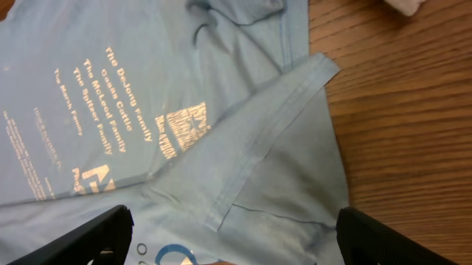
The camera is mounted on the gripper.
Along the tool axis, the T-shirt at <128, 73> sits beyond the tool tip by 19.2 cm.
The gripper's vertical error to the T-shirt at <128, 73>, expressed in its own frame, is 2.1 cm up.
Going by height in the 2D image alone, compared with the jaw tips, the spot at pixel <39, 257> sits lower.
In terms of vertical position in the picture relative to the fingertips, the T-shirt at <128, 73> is further up.
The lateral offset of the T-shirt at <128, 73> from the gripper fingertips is 11.7 cm to the left.
